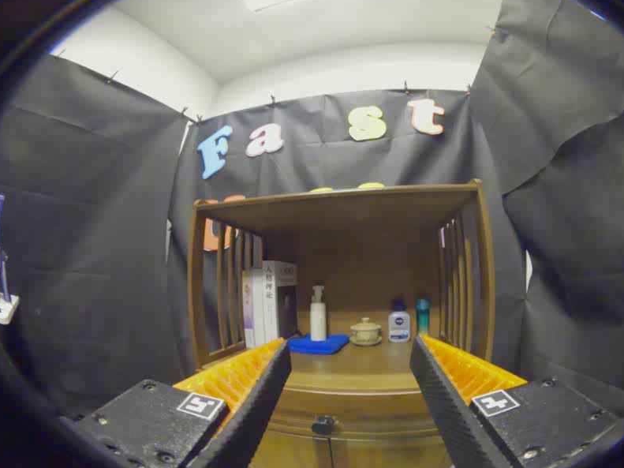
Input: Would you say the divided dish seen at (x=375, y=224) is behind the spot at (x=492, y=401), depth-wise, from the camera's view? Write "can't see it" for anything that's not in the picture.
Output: can't see it
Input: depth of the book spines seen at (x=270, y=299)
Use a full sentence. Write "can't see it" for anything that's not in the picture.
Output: The depth of the book spines seen at (x=270, y=299) is 0.602 m.
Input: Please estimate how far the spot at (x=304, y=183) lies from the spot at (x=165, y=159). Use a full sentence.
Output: A straight line from the spot at (x=304, y=183) to the spot at (x=165, y=159) would be 0.876 m long.
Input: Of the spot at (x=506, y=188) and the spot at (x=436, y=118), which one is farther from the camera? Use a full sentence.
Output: Of the spot at (x=436, y=118) and the spot at (x=506, y=188), the more remote from the camera is the spot at (x=436, y=118).
